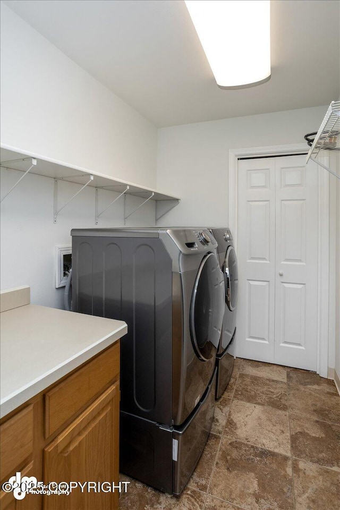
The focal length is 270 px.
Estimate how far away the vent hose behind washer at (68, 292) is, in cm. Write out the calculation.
Edges: (70, 269), (69, 310)
Actual size ≈ 26.4 cm
Size in pixels = √((70 - 69)² + (310 - 269)²) = 41 px
Distance from the camera = focal length × actual size / size in pixels = 270 × 26.4 / 41 = 173.9 cm
